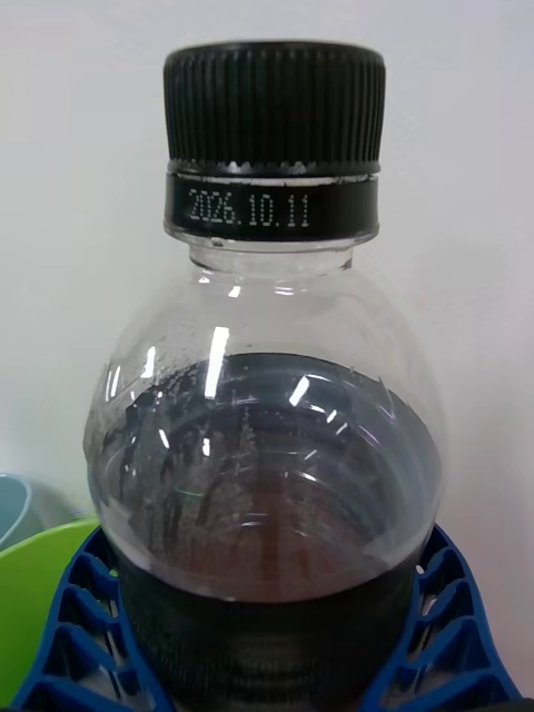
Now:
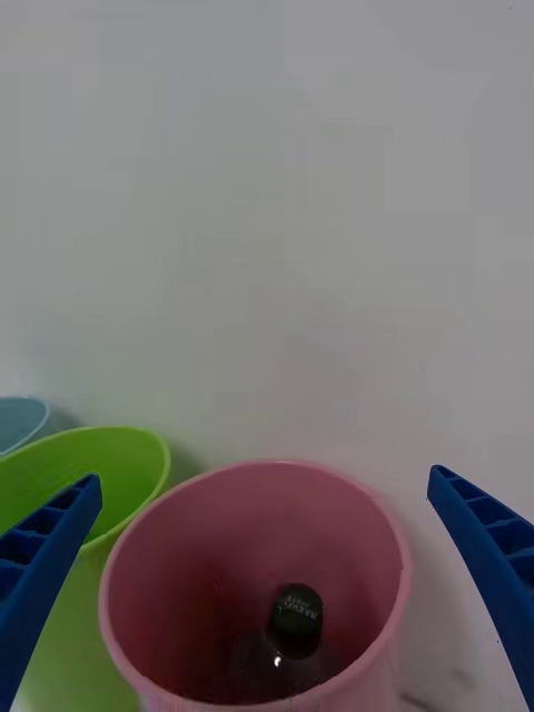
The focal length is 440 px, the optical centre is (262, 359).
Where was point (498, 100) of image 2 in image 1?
out of view
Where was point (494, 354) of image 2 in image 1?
out of view
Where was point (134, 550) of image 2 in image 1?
out of view
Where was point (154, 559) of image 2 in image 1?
out of view
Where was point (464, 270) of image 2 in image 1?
out of view
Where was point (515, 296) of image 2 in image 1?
out of view
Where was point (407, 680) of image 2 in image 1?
out of view
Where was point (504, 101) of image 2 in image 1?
out of view
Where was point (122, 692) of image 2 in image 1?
out of view
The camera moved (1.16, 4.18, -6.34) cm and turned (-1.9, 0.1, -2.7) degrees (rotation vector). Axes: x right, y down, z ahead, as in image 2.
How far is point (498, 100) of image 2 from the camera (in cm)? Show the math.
Match in image 1: out of view, so can't triangulate
Depth: about 19.3 cm
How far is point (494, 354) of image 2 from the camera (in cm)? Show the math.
Match in image 1: out of view, so can't triangulate
Depth: about 23.2 cm
